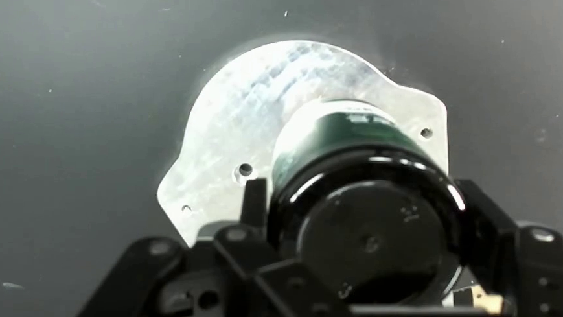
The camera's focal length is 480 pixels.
How far away from the viewer does point 386,249 sit? -> 14.8 centimetres
Quick one: depth of point 169,80? -> 30.8 centimetres
depth of point 131,180 -> 32.9 centimetres
Does point 18,275 or point 437,257 sit farther from the camera? -> point 18,275
Give the depth of point 400,177 relative to the camera. -> 14.3 centimetres
Tell me how far into the scene point 381,155 sits, measured from the camera. -> 14.4 centimetres
